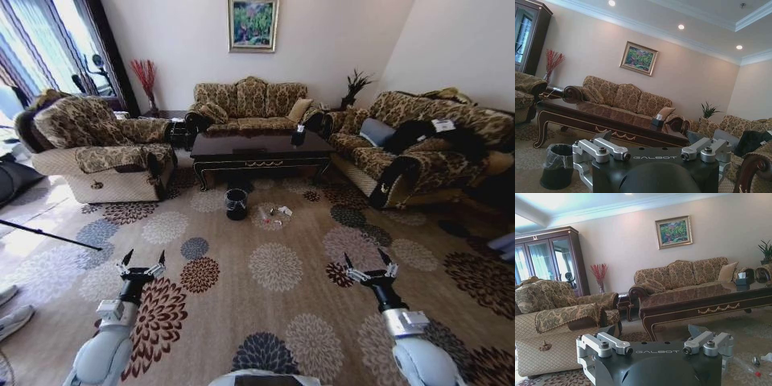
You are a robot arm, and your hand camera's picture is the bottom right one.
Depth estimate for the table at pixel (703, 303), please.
Approximately 167.9 centimeters.
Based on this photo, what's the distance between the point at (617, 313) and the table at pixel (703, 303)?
Close to 106.0 centimeters.
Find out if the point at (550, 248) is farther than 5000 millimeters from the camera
No
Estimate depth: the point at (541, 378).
The camera is 156.3 centimeters from the point at (541, 378).
